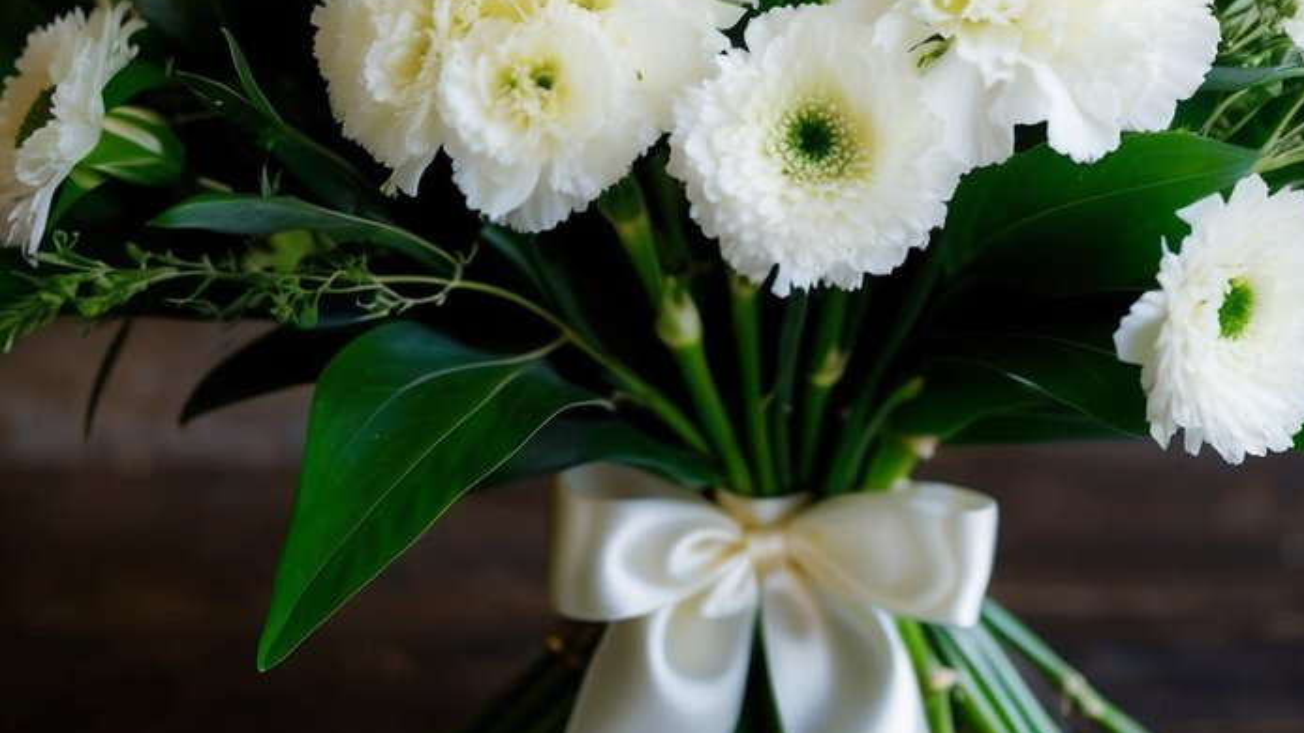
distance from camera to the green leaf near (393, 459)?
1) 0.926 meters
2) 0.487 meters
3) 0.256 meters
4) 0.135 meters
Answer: 2
